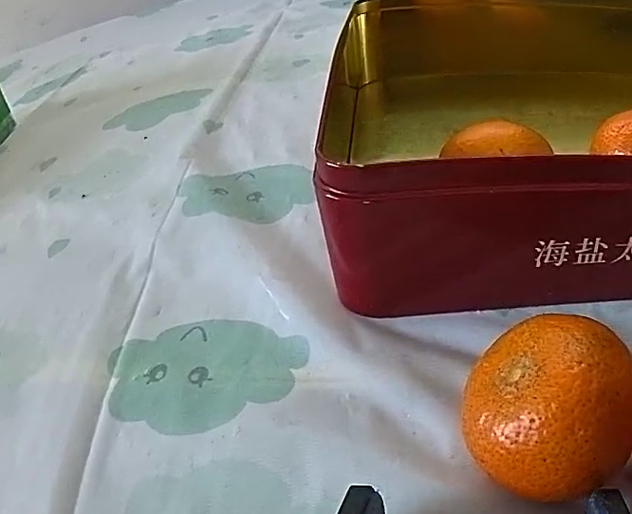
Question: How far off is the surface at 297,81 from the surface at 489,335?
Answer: 0.223 meters.

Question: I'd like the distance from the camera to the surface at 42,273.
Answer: 0.236 meters.

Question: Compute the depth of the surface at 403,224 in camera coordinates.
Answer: 0.154 meters.

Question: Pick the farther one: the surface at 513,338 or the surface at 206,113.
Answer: The surface at 206,113.

